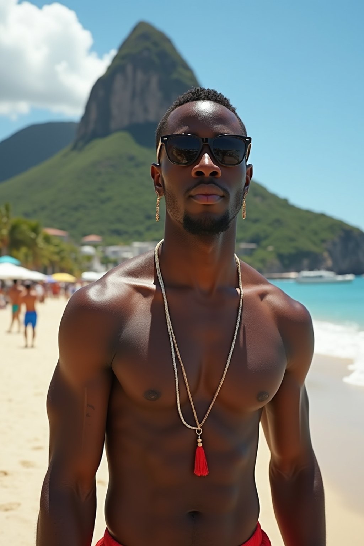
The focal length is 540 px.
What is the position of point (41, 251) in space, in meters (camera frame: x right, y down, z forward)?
(-13.68, -2.13, 52.47)

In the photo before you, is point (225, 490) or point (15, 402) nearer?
point (225, 490)

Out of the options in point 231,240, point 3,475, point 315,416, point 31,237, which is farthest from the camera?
point 31,237

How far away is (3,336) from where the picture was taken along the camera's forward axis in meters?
16.2

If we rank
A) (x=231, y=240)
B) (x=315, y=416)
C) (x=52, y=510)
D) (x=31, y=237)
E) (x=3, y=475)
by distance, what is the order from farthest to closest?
(x=31, y=237) → (x=315, y=416) → (x=3, y=475) → (x=231, y=240) → (x=52, y=510)

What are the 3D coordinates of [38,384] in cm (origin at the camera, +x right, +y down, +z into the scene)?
(-239, 187, 900)

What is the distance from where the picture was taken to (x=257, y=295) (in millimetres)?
1850

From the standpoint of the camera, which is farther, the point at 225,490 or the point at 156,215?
the point at 156,215

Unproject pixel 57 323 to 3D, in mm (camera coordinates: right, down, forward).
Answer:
(-5339, 2156, 23047)

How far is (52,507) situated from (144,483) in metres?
0.27

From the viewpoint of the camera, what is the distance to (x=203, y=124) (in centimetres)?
168

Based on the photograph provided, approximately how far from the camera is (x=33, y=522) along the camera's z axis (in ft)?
13.3

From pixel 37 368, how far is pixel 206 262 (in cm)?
941

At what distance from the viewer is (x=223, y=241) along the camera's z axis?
178cm

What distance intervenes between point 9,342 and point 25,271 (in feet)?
39.7

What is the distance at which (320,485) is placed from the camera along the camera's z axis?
1.73 metres

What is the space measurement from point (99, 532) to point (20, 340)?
1210cm

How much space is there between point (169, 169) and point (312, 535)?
48.3 inches

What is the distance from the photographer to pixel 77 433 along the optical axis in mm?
1531

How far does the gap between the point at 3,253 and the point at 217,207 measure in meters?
44.7

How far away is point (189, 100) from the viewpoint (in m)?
1.80

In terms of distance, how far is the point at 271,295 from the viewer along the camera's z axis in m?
1.85

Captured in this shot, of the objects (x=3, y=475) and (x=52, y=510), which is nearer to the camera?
(x=52, y=510)
